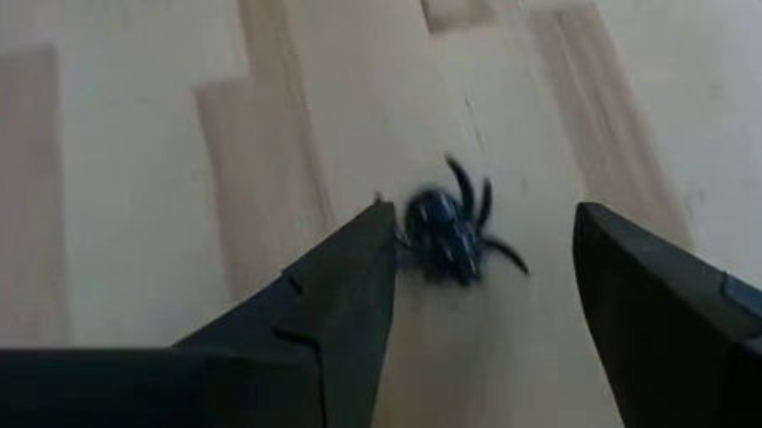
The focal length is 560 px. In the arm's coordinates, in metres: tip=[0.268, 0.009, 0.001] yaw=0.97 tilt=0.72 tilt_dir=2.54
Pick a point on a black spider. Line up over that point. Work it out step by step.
Black spider: pixel (442, 237)
Spot straight below the gripper: (494, 244)
Gap right in the image ≈ -0.011 m
Gap up in the image ≈ 0.001 m
Image right, in the arm's axes = (cos(yaw), sin(yaw)) = (cos(0.97), sin(0.97)) = (0.565, 0.825)
Image up, in the arm's axes = (-sin(yaw), cos(yaw)) = (-0.825, 0.565)
Move = gap right × image right + gap up × image up = -0.011 × (0.565, 0.825) + 0.001 × (-0.825, 0.565) = (-0.007, -0.009) m
Goal = tip + move = (0.268, 0.009) + (-0.007, -0.009) = (0.261, 0.000) m
Length of the move = √((-0.007)² + (-0.009)²) = 0.011 m
Lined up already (within 0.02 m)? 0.011 < 0.02, so yes
